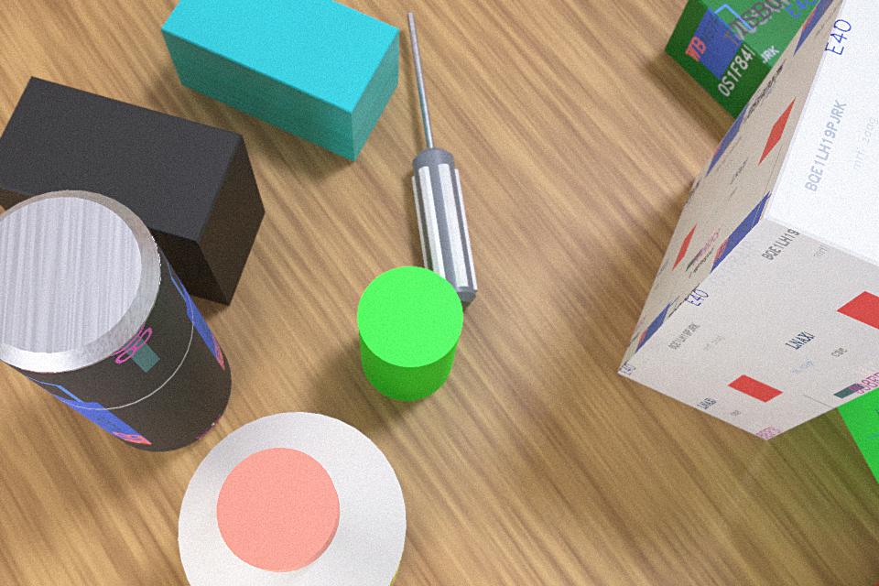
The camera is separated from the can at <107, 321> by 0.25 metres.
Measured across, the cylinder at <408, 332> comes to 0.04 metres.
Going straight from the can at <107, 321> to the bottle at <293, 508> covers 0.07 metres.
